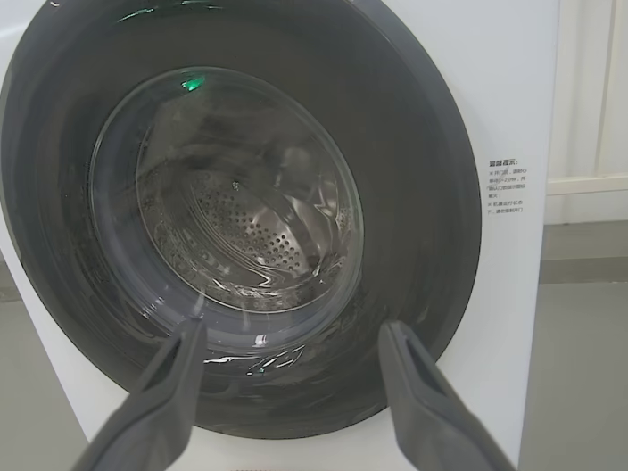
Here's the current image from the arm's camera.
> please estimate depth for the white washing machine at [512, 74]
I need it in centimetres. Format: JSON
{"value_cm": 37.3}
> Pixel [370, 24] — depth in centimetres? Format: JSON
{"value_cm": 33.0}
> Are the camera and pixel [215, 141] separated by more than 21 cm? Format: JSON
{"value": true}
